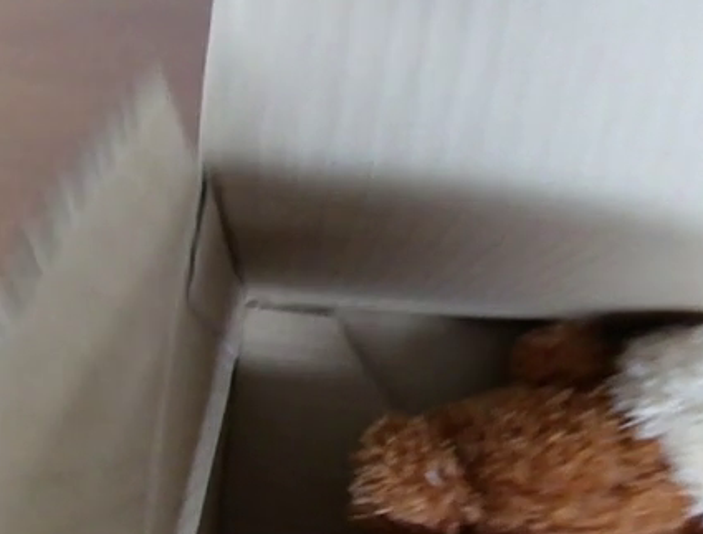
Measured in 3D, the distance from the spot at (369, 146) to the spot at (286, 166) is 17 mm.
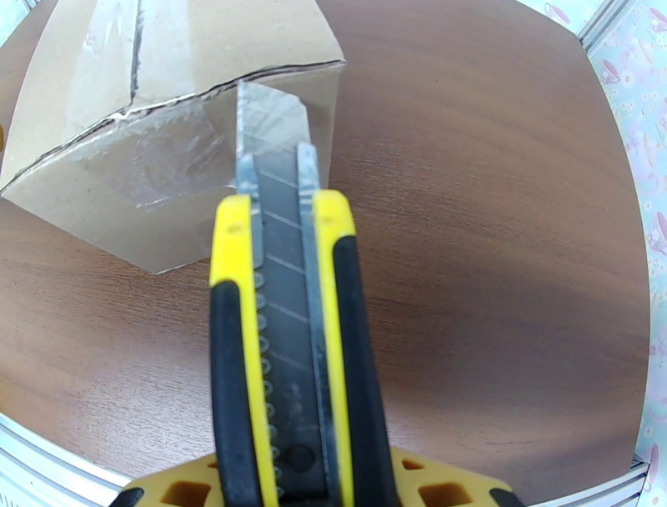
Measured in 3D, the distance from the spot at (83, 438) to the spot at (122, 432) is 43 mm.
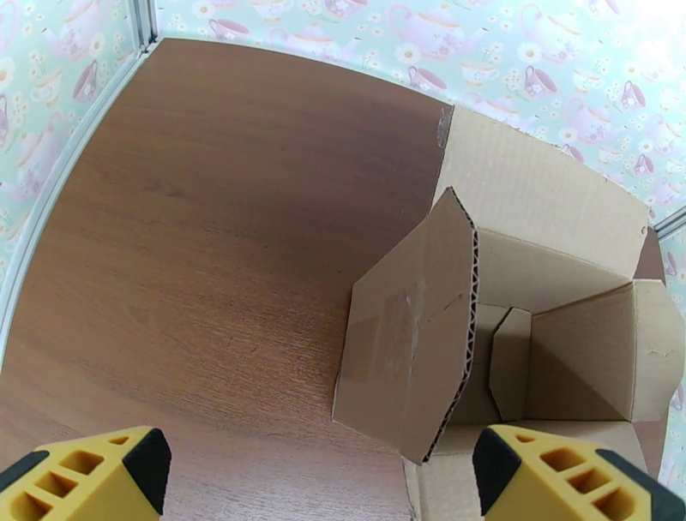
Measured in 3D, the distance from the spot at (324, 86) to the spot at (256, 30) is 161 mm.
